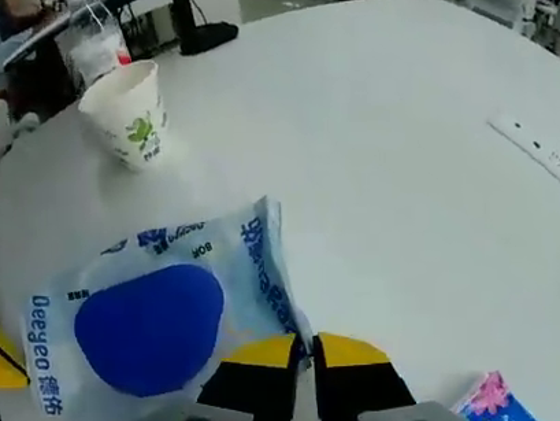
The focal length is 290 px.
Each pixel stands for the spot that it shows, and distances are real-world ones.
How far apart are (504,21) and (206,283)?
2.64 meters

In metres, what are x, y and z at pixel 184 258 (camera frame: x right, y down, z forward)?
(-0.061, 0.031, 0.177)

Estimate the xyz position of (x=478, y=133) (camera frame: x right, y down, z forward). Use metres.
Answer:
(0.202, -0.077, 0.238)

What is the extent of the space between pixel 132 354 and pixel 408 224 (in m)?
0.20

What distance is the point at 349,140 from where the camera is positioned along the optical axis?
241mm

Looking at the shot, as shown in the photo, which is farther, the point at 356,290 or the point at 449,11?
the point at 449,11

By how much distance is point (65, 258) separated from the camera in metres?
0.19

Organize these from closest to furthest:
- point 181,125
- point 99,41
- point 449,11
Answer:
1. point 99,41
2. point 181,125
3. point 449,11

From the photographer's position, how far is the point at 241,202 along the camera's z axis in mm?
211

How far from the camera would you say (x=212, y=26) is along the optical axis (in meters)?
0.39

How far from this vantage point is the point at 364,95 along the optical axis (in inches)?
11.13

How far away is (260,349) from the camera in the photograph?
90mm

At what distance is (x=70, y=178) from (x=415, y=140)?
13.83 inches

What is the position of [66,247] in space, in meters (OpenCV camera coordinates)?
(-0.186, 0.034, 0.200)

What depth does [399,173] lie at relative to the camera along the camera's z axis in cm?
21.5

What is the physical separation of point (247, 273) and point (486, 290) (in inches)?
6.15

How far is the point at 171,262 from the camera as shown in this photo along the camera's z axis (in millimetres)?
176

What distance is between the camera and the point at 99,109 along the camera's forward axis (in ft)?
0.57

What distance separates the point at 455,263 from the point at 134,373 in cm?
21.2

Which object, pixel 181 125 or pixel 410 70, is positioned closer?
pixel 181 125

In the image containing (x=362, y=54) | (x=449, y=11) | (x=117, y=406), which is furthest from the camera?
(x=449, y=11)

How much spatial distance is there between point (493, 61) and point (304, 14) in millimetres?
371

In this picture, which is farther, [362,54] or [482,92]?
[362,54]
